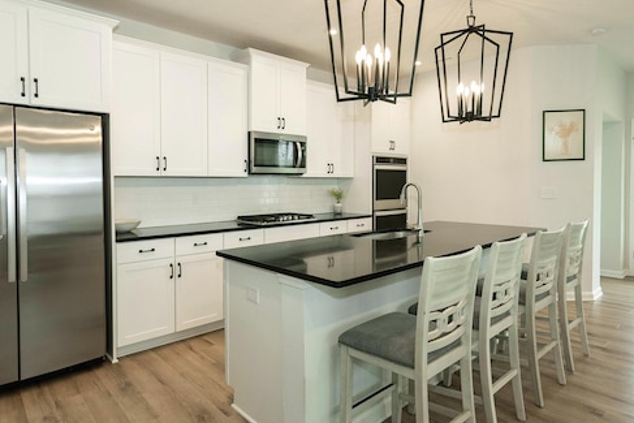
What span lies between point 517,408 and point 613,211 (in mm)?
4734

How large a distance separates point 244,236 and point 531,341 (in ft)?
8.03

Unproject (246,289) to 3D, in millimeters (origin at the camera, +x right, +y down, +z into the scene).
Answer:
(-371, 415, 2294)

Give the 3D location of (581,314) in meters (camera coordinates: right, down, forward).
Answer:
(2.01, 0.78, 3.26)

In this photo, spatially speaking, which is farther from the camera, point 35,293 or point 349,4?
point 349,4

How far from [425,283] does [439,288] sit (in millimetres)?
90

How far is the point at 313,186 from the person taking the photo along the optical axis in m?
5.39

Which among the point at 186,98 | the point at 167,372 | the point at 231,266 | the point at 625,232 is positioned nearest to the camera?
the point at 231,266

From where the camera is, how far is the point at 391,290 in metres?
2.45

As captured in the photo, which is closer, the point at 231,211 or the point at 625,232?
the point at 231,211

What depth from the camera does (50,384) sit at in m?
2.86

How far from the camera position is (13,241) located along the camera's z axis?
8.78ft

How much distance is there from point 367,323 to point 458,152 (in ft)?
12.4

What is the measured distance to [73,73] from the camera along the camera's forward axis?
2.97 metres

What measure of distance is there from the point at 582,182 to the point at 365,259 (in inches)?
141

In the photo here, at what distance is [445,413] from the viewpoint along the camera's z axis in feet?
6.43

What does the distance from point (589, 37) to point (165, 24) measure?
4059mm

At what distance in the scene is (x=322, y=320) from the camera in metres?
2.02

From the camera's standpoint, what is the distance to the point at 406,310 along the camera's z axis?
2.54 meters

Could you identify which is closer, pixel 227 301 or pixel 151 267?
pixel 227 301

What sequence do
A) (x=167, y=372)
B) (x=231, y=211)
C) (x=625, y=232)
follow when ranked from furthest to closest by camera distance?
1. (x=625, y=232)
2. (x=231, y=211)
3. (x=167, y=372)

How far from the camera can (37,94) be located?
2807 mm

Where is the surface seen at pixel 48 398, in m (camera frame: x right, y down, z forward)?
(-1.65, 1.15, 2.66)
